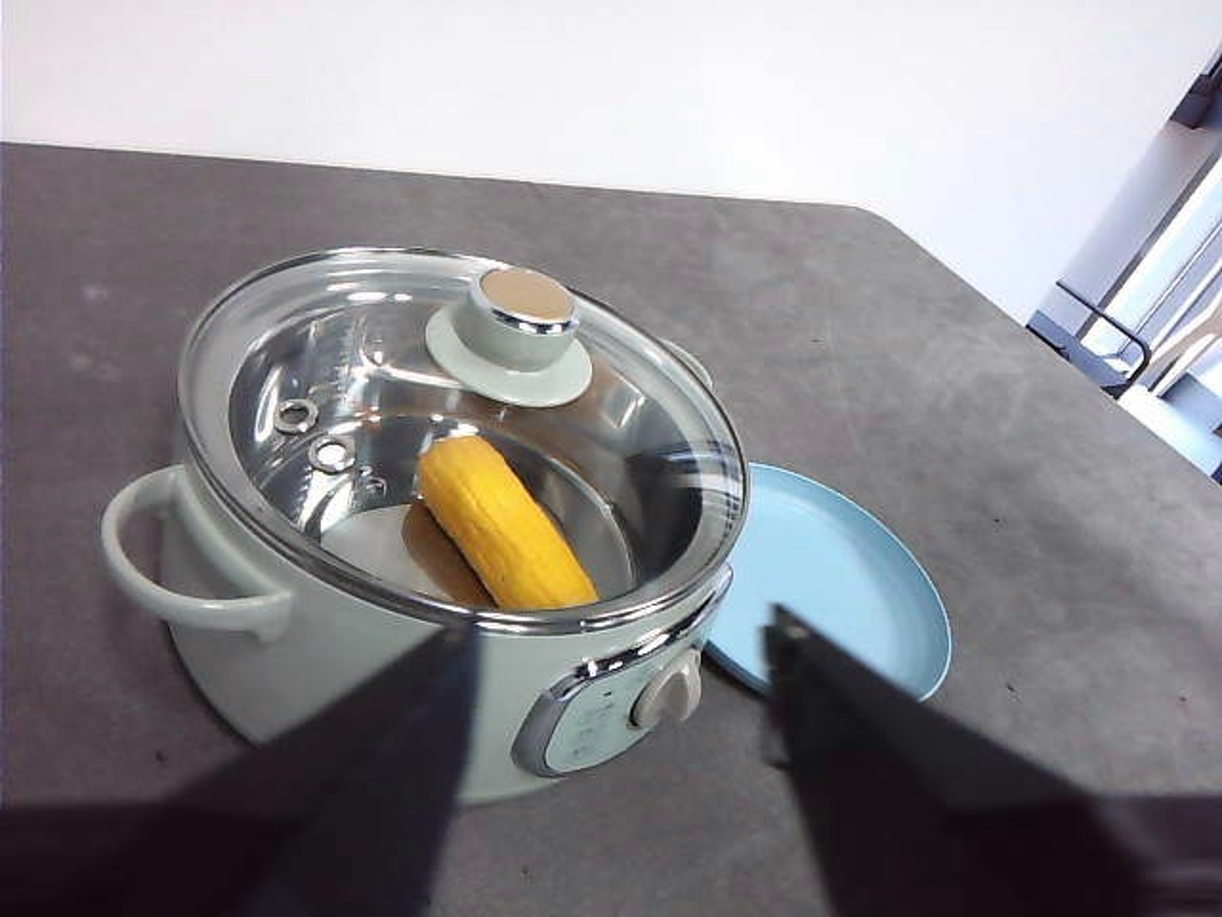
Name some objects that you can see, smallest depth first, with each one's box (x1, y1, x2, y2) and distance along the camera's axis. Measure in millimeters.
- white electric cooking pot: [101, 248, 748, 800], 285 mm
- yellow corn cob: [420, 436, 598, 609], 393 mm
- glass pot lid: [178, 248, 747, 632], 399 mm
- light blue plate: [706, 462, 951, 699], 584 mm

